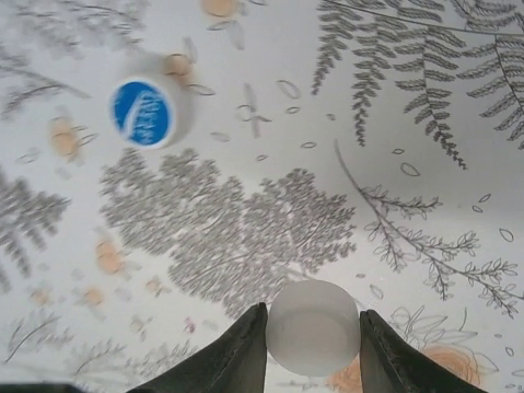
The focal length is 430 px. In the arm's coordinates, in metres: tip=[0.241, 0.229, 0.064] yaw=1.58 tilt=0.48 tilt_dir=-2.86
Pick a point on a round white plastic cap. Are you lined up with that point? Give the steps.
Round white plastic cap: pixel (313, 336)
Going straight down, the gripper lands at: (313, 315)
Gap right in the image: about 0.002 m
Gap up in the image: about -0.001 m
Image right, in the arm's axes = (cos(yaw), sin(yaw)) = (cos(1.58), sin(1.58)) = (-0.009, 1.000)
Image up, in the arm's axes = (-sin(yaw), cos(yaw)) = (-1.000, -0.009)
Move = gap right * image right + gap up * image up = 0.002 * (-0.009, 1.000) + (-0.001) * (-1.000, -0.009) = (0.001, 0.002) m
Target = tip + move = (0.241, 0.229) + (0.001, 0.002) = (0.242, 0.231) m
Distance to move = sqrt(0.001^2 + 0.002^2) = 0.002 m
Lined up (within 0.02 m)? 0.002 < 0.02, so yes
